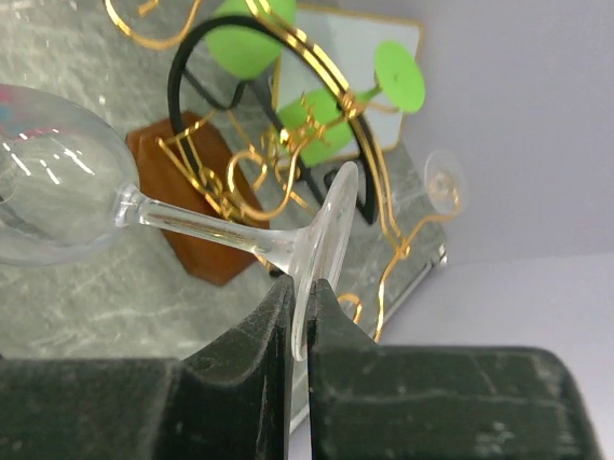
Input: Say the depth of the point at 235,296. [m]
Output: 0.569
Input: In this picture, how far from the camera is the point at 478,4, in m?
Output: 0.620
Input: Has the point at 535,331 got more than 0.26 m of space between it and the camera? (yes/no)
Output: Yes.
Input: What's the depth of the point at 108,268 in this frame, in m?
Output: 0.479
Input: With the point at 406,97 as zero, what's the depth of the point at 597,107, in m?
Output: 0.162
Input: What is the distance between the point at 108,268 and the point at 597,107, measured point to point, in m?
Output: 0.673
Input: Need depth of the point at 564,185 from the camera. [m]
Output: 0.656
